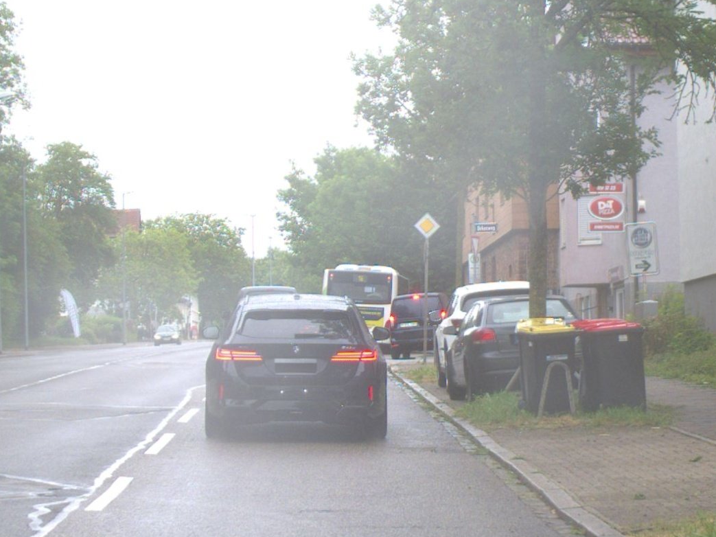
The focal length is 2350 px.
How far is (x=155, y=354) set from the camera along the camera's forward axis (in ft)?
76.5

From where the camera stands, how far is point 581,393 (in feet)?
86.8

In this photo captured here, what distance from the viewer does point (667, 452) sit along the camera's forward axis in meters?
21.5

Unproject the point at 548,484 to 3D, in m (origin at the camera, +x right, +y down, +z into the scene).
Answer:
(1.52, 1.71, 18.74)

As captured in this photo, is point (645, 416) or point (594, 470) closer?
point (594, 470)

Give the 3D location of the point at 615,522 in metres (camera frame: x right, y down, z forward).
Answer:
(1.69, 1.66, 15.42)

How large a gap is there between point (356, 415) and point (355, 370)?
17.4 inches

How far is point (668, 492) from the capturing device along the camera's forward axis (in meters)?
17.5

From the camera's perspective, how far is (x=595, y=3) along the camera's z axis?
28.7 m

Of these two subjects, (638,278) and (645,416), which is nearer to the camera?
(645,416)

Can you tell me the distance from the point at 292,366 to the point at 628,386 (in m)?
4.89

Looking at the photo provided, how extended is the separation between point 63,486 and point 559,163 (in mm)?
11043

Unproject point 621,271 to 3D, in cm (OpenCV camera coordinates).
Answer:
(745, 9, 6661)

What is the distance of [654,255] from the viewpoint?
178ft

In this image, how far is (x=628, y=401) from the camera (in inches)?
1041

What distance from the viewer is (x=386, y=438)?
23610 millimetres

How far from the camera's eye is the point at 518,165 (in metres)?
28.0

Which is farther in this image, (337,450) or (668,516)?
(337,450)

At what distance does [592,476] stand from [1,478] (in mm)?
4859

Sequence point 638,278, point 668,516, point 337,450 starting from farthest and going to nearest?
point 638,278 > point 337,450 > point 668,516

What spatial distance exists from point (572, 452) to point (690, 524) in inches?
293

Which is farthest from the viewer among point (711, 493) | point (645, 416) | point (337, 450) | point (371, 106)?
point (371, 106)

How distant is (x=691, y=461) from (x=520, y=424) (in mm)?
5542
